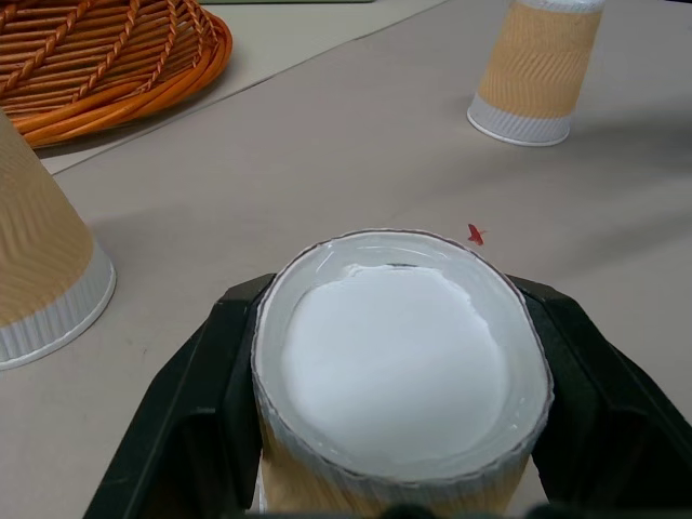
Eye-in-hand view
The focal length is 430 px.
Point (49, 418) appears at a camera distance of 6 in.
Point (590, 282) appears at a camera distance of 8 in.
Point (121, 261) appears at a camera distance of 8 in.
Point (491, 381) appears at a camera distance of 3 in.
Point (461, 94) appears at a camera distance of 14 in.
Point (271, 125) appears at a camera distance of 12 in.
